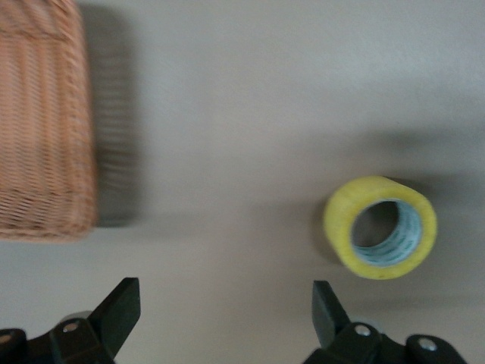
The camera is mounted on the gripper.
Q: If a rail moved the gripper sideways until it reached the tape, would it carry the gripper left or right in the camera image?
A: right
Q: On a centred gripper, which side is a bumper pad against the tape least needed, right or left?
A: left
